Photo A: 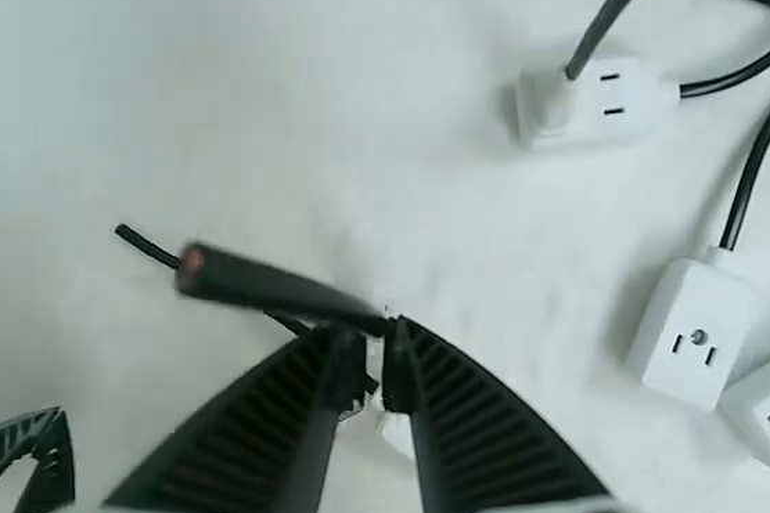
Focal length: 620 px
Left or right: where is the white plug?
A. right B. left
A
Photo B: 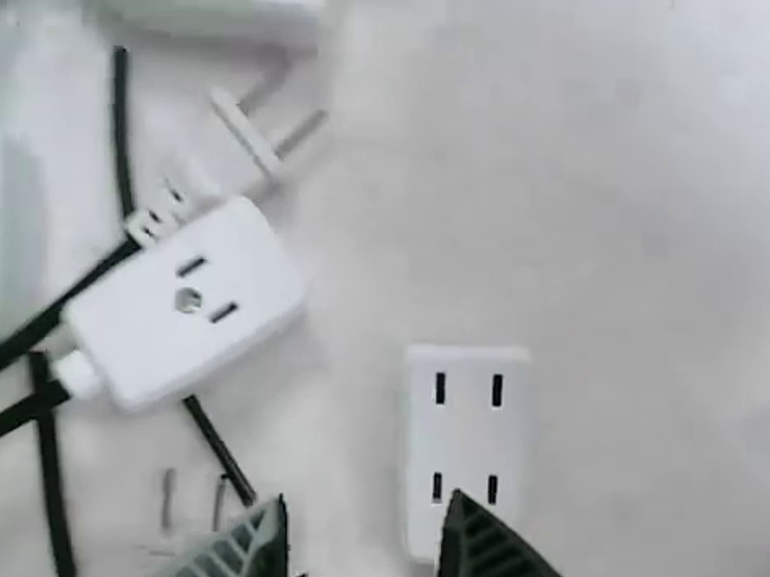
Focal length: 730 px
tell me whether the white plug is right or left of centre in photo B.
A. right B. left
B
